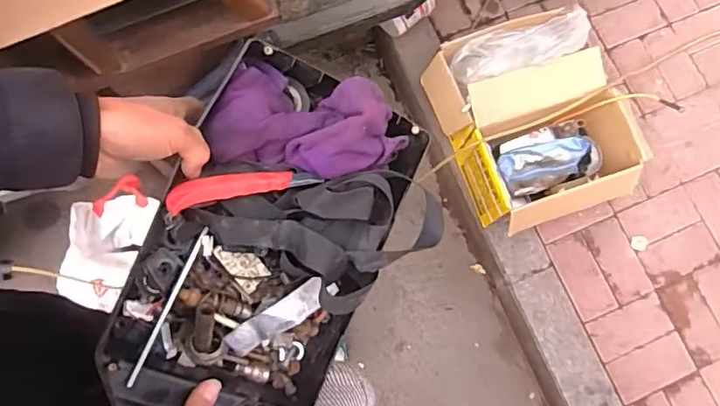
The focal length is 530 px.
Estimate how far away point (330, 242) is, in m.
0.439
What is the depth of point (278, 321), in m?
0.536
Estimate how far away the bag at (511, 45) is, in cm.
116.9
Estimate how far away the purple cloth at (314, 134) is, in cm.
51.3
